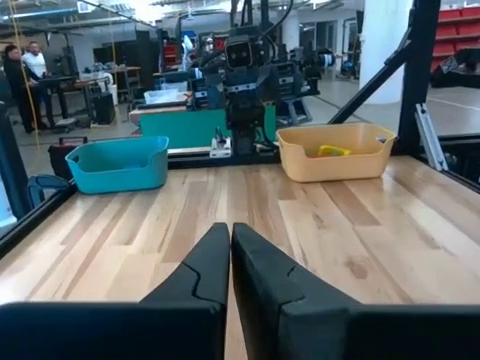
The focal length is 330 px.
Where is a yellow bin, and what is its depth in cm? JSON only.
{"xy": [367, 139], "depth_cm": 68.4}
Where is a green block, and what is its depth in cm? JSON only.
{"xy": [187, 126], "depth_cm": 171.5}
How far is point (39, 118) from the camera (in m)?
4.420
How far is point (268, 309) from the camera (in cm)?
6.7
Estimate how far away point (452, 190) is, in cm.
53.5
